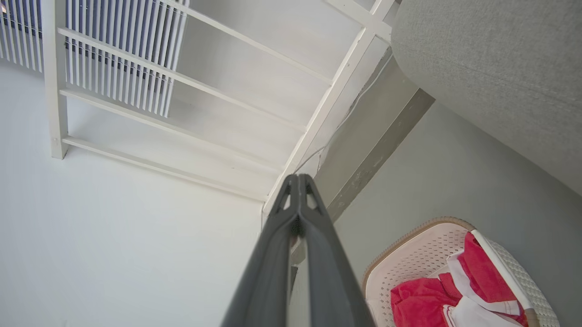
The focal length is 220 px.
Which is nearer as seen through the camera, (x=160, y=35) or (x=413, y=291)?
(x=413, y=291)

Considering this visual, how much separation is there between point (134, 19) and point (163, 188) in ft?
1.973

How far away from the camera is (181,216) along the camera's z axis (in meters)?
0.918

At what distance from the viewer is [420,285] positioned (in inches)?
17.07

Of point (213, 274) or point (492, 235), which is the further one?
point (213, 274)

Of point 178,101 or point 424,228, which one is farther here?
point 178,101

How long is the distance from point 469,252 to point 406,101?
0.440 metres

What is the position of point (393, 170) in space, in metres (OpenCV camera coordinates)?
(0.321, 0.027, 0.702)

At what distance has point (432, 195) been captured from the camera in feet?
1.805

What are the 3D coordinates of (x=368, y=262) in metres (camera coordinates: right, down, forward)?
(0.233, 0.305, 0.669)

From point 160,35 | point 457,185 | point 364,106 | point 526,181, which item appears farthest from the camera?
point 364,106

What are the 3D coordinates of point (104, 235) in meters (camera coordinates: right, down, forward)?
(-0.703, 0.274, 0.804)

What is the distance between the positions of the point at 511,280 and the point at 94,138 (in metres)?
1.203

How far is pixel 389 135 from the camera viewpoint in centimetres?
69.7

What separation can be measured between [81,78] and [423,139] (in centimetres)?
111.5

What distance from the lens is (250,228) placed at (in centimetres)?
101.5

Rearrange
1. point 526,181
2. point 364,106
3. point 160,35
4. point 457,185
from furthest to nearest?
point 364,106 → point 160,35 → point 457,185 → point 526,181

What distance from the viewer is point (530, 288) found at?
27.4 cm

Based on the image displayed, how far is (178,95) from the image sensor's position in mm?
948

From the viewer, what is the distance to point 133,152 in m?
0.879

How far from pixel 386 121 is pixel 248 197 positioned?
66.3cm

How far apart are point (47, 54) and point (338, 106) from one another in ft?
3.334

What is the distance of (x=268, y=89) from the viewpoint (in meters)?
0.984
